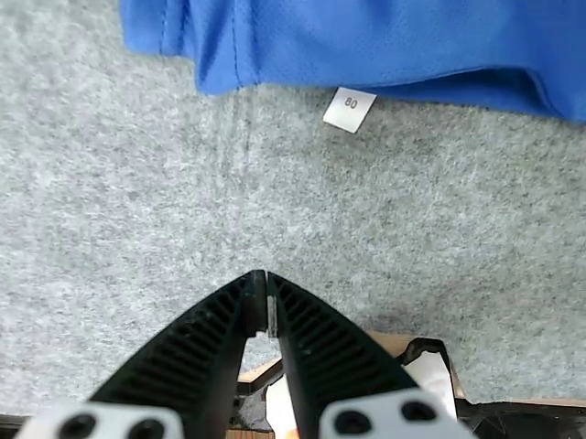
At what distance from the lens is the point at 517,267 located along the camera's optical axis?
0.652 ft

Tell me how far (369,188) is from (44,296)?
154 mm

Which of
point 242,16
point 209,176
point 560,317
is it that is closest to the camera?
point 242,16

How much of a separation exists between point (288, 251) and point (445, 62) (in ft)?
0.321

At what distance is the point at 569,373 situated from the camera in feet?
0.801

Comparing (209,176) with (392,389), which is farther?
(209,176)

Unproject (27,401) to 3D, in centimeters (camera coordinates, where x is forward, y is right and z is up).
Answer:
(23.0, -14.1, -10.3)

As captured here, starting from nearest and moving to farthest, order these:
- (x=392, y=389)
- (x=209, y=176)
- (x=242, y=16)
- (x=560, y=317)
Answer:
(x=392, y=389)
(x=242, y=16)
(x=209, y=176)
(x=560, y=317)

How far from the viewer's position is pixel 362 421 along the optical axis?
0.242ft

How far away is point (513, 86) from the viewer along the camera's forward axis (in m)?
0.148

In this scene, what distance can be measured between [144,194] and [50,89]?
0.049m

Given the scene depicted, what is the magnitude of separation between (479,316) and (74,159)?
0.202 meters

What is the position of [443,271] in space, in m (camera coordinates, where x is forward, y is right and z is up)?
(0.197, 0.077, -0.026)

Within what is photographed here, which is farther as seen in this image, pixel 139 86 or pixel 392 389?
pixel 139 86

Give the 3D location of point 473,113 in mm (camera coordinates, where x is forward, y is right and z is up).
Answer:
(158, 73, 38)

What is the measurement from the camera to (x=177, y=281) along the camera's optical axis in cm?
19.1

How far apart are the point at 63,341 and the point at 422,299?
17.9 centimetres

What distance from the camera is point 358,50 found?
125mm

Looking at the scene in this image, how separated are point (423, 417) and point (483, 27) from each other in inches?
4.34

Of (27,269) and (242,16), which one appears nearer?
(242,16)

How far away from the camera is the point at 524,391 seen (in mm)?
249

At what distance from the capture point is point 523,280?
0.203 meters

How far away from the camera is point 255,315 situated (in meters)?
0.120
